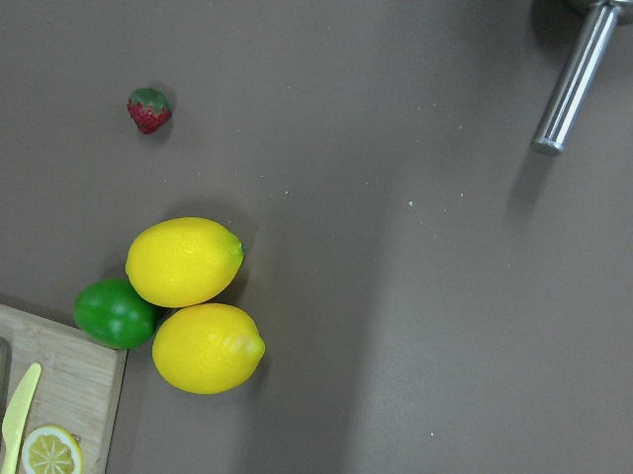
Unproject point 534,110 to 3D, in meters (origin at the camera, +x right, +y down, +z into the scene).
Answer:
(0.154, -0.089, 0.325)

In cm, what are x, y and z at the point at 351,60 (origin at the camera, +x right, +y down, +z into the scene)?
(2.6, -13.4, 35.1)

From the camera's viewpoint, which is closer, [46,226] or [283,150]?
[283,150]

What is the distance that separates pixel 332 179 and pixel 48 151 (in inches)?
10.27

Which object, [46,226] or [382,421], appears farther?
[46,226]

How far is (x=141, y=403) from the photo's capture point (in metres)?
0.398

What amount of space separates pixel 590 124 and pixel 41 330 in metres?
0.468

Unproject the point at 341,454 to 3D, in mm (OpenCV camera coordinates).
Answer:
(19, 174, 362)

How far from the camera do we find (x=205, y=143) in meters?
0.378

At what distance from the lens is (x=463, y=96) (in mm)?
334

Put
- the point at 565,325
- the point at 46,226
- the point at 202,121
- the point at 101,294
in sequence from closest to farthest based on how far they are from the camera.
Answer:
the point at 565,325
the point at 101,294
the point at 202,121
the point at 46,226

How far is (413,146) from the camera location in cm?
34.3

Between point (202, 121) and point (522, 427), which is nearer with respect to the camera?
point (522, 427)

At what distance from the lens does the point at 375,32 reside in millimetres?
346

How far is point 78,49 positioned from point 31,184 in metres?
0.128

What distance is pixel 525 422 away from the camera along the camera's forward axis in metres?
0.332

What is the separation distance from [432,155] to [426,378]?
0.168 meters

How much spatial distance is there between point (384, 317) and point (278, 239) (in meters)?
0.103

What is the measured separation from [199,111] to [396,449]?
0.313 m

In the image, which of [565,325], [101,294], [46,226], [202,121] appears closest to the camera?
[565,325]

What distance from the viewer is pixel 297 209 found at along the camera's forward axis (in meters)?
0.363

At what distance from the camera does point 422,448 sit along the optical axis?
348 millimetres

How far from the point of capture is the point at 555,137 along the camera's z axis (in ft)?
0.880
